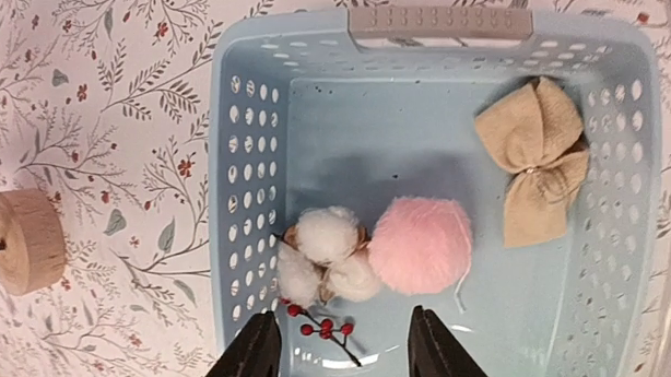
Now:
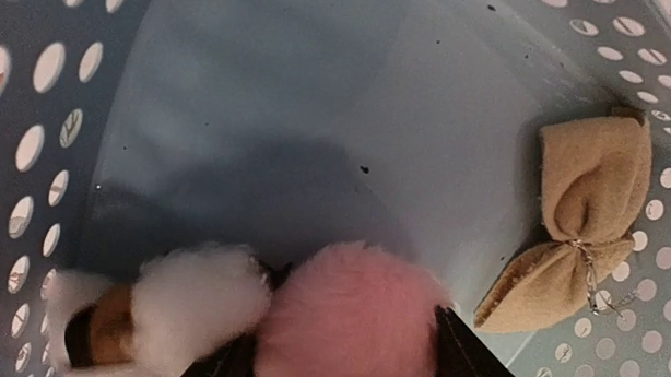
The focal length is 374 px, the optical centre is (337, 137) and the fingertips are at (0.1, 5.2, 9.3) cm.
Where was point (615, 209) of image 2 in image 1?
[534, 140]
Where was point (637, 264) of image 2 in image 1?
[600, 165]
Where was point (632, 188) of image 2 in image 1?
[543, 123]
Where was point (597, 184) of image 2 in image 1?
[517, 133]
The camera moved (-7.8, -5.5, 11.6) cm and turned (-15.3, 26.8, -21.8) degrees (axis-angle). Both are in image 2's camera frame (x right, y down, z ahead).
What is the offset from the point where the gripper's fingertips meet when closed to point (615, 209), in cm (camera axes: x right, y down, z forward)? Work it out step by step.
In image 1: (534, 140)
Lens distortion: too large to triangulate
Estimated depth ~ 10.3 cm
Right of the camera ~ 9.7 cm
Down from the camera ~ 2.5 cm
From the fingertips = (right, down, depth) - fingertips = (9.7, 2.5, 10.3) - (0.1, 5.2, 9.3) = (9.6, -2.7, 1.0) cm
If I closed now, would that point be between the fingertips? no
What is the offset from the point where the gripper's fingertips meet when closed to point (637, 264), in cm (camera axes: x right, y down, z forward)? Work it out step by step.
In image 1: (600, 165)
Lens distortion: too large to triangulate
Estimated depth ~ 11.6 cm
Right of the camera ~ 12.7 cm
Down from the camera ~ 5.4 cm
From the fingertips = (right, down, depth) - fingertips = (12.7, 5.4, 11.6) - (0.1, 5.2, 9.3) = (12.6, 0.2, 2.3) cm
If I closed now, would that point be between the fingertips? no
